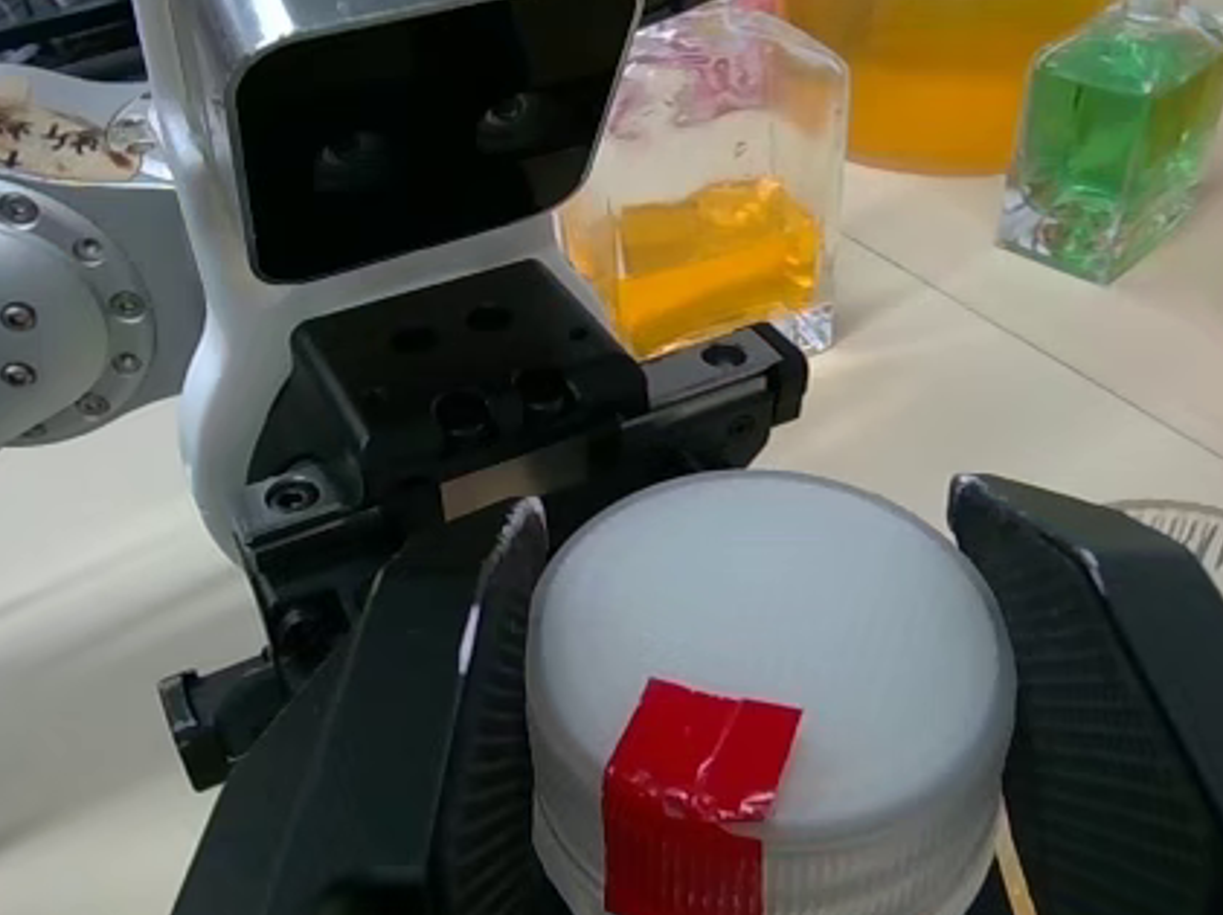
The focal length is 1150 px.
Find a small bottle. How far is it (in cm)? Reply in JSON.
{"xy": [1125, 97], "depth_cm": 43.8}
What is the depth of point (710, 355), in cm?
15.7
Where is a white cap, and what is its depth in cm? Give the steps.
Position in the image: (739, 585)
Edge pixels: (533, 736), (1009, 736)
Size in pixels = 1009 − 533 = 476 px
Actual size ≈ 3.3 cm
Depth = focal length × actual size / size in pixels = 1150 × 3.3 / 476 = 8.0 cm
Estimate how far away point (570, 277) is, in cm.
15.4
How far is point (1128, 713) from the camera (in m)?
0.067
